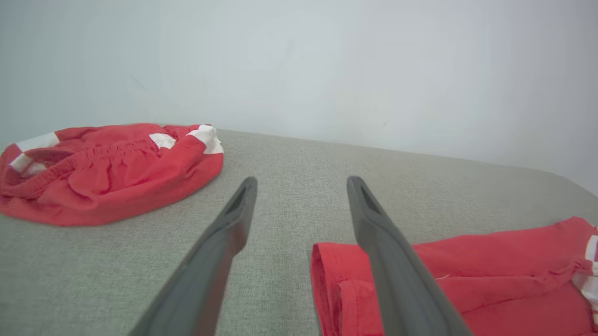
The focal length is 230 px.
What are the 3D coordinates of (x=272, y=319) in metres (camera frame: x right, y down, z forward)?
(-0.021, 0.108, 0.169)

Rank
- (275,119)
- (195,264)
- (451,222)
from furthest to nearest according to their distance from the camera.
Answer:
1. (275,119)
2. (451,222)
3. (195,264)

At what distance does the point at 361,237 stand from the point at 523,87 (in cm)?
76.1

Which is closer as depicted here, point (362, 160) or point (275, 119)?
point (362, 160)

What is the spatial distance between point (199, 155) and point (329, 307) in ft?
0.642

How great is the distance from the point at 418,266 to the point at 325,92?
1.713 feet

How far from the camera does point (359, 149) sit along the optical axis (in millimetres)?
424

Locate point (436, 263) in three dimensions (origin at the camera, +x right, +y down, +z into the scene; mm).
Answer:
(133, 85, 219)

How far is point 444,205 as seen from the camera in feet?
1.013

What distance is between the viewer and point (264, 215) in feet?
0.801

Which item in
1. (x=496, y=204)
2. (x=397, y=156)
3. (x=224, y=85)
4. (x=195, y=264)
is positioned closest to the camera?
(x=195, y=264)

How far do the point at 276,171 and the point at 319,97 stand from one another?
0.302 m

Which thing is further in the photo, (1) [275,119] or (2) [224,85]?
(1) [275,119]

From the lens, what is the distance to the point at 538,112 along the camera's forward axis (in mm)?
593

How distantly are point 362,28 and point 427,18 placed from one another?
0.454 feet

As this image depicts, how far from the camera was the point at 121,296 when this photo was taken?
6.55 inches

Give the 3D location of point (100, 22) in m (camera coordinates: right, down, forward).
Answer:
(-0.407, -0.316, 0.430)

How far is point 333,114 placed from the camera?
564 millimetres

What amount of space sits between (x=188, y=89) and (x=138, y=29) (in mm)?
142

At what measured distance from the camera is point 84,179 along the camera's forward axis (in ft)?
0.685

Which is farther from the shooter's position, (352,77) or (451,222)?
(352,77)

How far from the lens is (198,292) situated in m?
0.060

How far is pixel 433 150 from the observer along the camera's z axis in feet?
2.084
